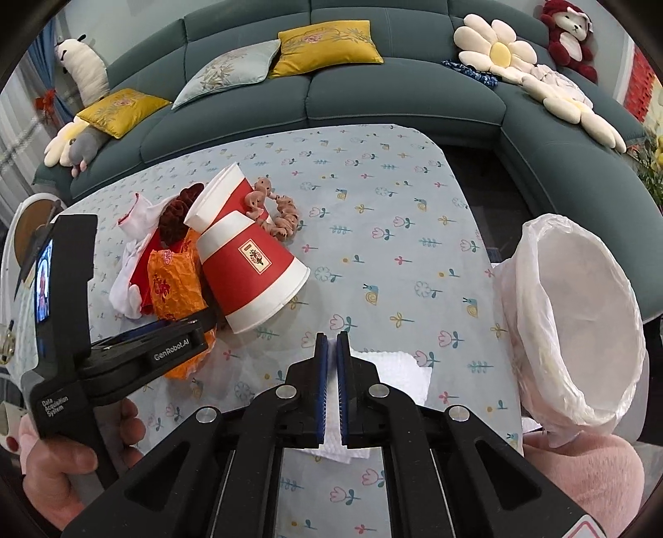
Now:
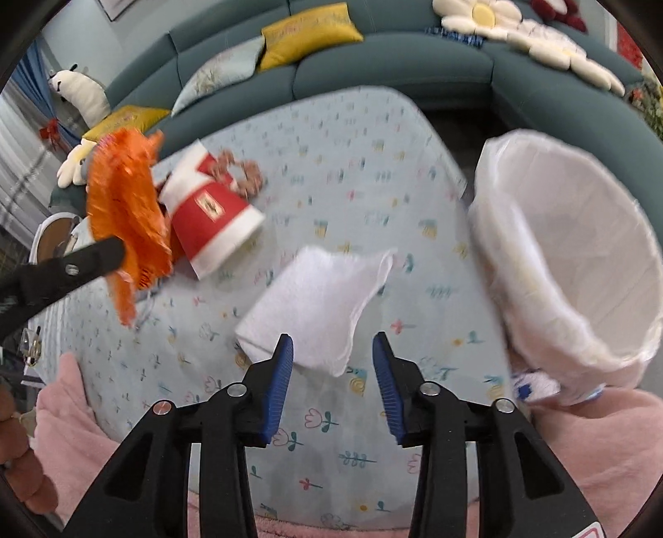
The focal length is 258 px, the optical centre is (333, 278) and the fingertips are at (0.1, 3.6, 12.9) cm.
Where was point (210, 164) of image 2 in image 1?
[247, 196]
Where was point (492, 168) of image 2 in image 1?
[534, 256]
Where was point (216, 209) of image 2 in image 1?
[262, 261]
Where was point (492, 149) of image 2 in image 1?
[533, 235]
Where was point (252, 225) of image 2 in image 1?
[299, 281]
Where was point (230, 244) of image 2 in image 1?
[275, 300]
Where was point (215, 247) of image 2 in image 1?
[258, 302]
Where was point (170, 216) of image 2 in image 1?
[203, 260]
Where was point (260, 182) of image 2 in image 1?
[296, 223]
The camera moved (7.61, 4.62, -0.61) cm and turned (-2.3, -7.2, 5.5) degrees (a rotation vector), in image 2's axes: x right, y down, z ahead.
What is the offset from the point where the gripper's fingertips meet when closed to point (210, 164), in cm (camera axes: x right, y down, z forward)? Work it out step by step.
Same point in image 1: (247, 196)
Lens distortion: too large to triangulate
Estimated depth ≈ 24.6 cm
Right of the camera ≈ -13.9 cm
Down from the camera ≈ -13.0 cm
From the fingertips = (right, down, depth) - fingertips = (-13.9, -13.0, 24.6) - (0.1, 3.6, 12.9) = (-14.0, -16.6, 11.7) cm
Between the fingers? no
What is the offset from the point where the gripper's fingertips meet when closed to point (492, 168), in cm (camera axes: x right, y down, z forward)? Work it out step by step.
Same point in image 1: (534, 256)
Lens distortion: too large to triangulate
Estimated depth ≈ 16.5 cm
Right of the camera ≈ 12.9 cm
Down from the camera ≈ -9.0 cm
From the fingertips = (right, down, depth) - fingertips = (12.9, -9.0, 16.5) - (0.1, 3.6, 12.9) = (12.8, -12.6, 3.6) cm
Between the fingers? no
